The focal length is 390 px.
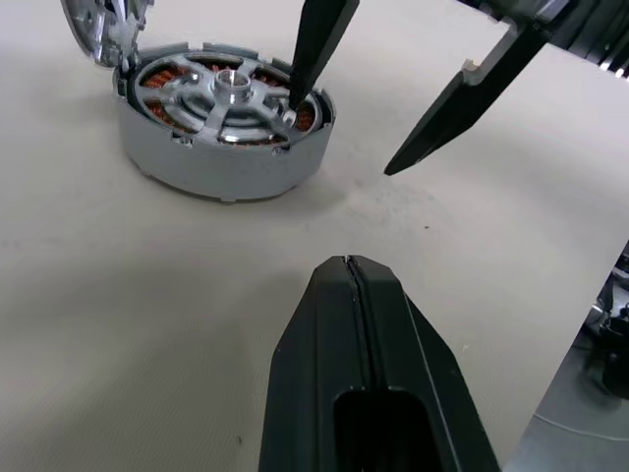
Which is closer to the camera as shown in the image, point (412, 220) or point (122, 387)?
point (122, 387)

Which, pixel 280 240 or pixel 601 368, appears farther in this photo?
pixel 601 368

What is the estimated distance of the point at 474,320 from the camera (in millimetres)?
142

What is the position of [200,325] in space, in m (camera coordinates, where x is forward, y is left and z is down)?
(0.111, 0.032, 0.025)

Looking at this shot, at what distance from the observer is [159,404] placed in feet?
0.31

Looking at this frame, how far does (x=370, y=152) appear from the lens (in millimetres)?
204

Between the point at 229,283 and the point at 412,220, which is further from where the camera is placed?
the point at 412,220

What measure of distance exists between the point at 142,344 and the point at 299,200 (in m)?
0.09

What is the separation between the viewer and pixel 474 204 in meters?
0.19

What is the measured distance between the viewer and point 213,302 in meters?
0.12

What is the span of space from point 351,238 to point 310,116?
2.28 inches

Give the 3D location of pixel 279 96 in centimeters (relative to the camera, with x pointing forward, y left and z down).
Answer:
(17.1, 1.5, -6.3)

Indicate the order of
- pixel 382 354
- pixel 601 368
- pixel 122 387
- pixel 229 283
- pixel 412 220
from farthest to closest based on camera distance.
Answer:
pixel 601 368, pixel 412 220, pixel 229 283, pixel 122 387, pixel 382 354

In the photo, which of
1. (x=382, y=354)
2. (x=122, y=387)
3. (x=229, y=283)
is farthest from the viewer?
(x=229, y=283)

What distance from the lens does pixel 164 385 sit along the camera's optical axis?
0.10m

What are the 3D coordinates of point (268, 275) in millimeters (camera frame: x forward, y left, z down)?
(133, 15, 13)

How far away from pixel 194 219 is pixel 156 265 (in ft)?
0.09

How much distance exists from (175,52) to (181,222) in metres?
0.09

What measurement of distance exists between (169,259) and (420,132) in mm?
100

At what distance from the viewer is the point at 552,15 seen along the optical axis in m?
0.11

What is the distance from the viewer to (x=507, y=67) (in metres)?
0.12

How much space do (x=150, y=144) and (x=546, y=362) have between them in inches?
6.48

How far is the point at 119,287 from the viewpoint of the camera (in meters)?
0.11
